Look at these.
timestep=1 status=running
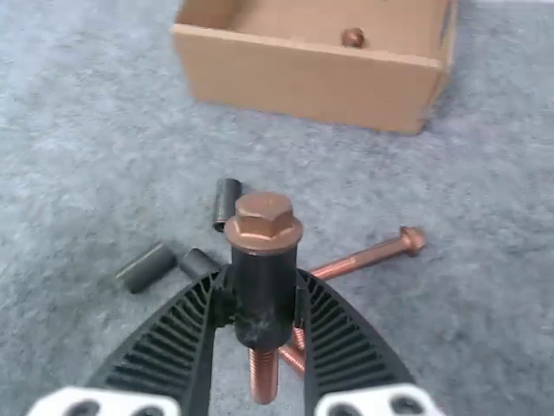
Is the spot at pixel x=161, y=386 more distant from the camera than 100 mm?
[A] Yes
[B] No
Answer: B
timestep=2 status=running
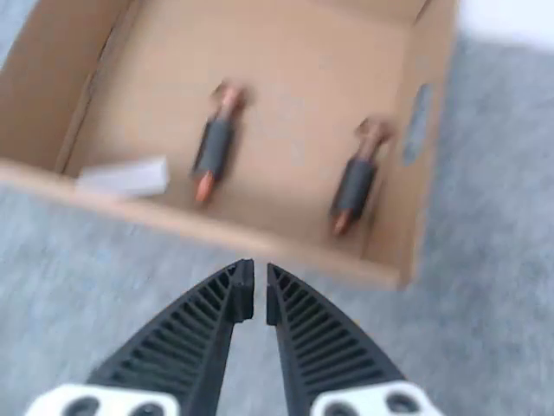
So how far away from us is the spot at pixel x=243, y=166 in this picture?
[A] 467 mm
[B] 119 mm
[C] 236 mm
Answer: C
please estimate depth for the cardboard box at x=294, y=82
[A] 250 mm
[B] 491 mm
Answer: A
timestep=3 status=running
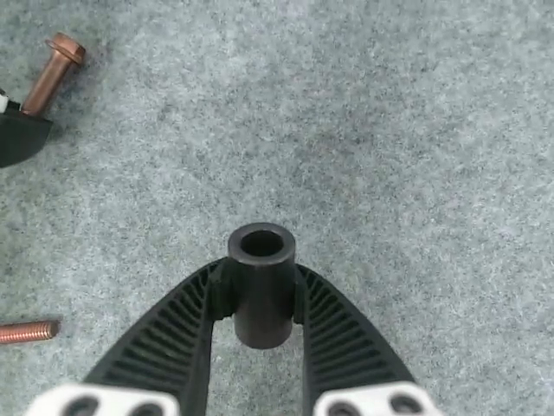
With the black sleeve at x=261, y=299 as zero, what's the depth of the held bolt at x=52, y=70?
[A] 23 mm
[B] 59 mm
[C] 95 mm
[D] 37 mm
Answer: C
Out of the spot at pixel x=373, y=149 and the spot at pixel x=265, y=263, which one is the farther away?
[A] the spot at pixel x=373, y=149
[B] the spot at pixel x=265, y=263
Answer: A
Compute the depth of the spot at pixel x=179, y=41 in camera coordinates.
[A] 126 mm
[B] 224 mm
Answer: B
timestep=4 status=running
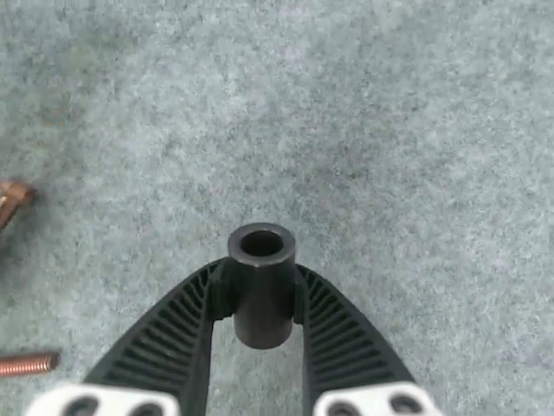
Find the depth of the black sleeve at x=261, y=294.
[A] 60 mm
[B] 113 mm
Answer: B
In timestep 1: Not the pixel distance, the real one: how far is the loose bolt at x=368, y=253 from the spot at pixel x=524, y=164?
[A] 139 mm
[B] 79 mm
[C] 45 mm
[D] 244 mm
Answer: A
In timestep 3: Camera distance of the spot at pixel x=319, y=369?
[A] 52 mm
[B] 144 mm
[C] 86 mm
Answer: C
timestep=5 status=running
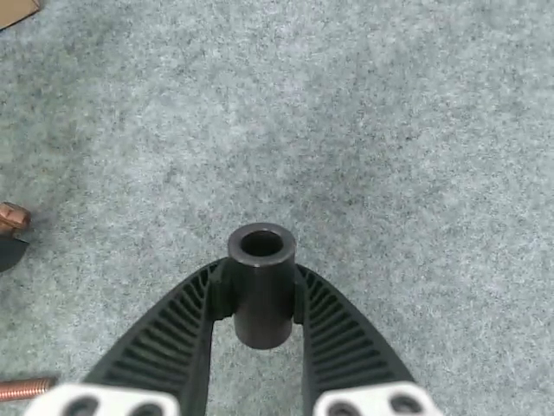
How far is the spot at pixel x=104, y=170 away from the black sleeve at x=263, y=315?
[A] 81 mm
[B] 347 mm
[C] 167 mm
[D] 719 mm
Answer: C
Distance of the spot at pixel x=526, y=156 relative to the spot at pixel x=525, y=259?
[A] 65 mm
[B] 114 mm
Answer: A
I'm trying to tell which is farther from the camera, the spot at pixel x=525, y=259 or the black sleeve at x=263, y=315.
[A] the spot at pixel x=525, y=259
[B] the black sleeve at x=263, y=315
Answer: A
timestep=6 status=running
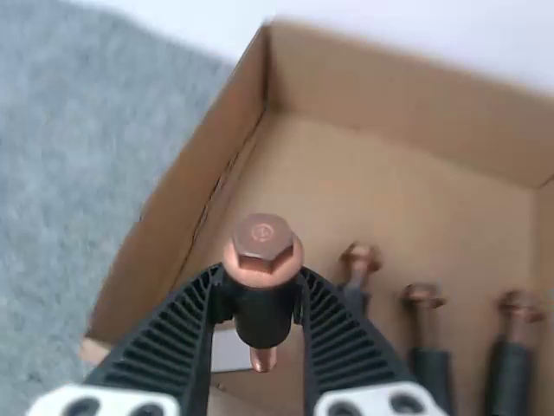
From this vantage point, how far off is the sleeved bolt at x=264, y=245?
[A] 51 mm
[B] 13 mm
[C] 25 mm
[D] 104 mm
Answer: D
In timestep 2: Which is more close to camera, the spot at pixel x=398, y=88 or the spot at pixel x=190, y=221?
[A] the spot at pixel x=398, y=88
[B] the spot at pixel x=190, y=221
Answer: B
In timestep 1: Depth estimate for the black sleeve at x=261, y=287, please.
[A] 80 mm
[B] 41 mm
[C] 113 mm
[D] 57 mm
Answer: C
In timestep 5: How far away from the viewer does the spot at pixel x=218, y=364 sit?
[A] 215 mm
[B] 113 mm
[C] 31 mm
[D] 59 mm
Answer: A
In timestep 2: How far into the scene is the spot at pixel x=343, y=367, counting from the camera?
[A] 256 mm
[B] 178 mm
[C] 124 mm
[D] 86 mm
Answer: D
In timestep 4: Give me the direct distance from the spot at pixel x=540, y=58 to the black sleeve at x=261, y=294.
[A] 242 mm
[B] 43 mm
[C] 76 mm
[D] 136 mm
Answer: A
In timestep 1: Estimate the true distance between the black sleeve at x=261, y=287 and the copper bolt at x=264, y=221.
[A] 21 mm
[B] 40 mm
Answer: A
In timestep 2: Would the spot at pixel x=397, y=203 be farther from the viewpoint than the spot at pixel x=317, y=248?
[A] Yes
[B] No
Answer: B
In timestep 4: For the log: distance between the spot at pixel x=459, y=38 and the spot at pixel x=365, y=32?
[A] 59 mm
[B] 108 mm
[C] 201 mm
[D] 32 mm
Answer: A
